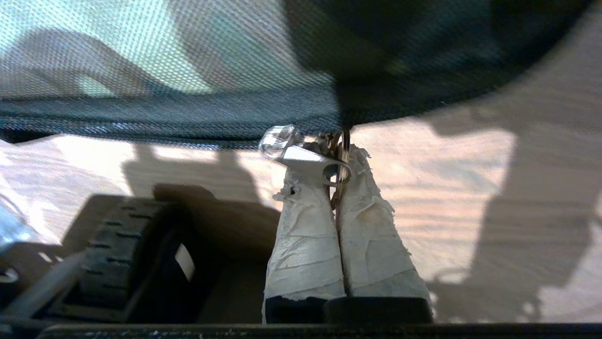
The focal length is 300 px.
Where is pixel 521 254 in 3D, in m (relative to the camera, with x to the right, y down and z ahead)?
(0.274, 0.104, 0.375)

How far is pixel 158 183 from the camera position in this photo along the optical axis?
381mm

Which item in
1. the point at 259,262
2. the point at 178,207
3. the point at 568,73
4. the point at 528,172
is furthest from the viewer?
the point at 259,262

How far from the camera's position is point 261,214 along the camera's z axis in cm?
39.2

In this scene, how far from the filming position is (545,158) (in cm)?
28.7

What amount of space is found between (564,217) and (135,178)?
1.641 feet

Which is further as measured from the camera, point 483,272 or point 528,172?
point 483,272

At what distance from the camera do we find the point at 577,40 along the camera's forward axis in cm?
22.2

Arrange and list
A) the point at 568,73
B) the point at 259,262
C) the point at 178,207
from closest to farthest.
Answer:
the point at 568,73, the point at 178,207, the point at 259,262

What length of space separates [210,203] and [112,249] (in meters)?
0.121

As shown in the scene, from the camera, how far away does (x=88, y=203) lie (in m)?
0.428

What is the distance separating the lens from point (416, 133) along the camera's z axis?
0.288 meters

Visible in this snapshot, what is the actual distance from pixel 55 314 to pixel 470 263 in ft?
1.542

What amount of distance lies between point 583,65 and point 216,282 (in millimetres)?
431

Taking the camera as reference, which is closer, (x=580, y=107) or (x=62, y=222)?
(x=580, y=107)

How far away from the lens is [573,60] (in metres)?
0.231

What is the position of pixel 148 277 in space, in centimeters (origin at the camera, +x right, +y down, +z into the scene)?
(-15.6, 10.8, 30.8)

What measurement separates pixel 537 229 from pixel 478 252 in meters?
0.071

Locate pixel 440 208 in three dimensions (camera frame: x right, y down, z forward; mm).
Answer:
(158, 42, 345)

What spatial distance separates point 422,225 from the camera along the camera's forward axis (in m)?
0.366

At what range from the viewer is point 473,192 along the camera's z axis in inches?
12.74

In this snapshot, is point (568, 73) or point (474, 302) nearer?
point (568, 73)

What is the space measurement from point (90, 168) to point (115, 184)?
3.5cm
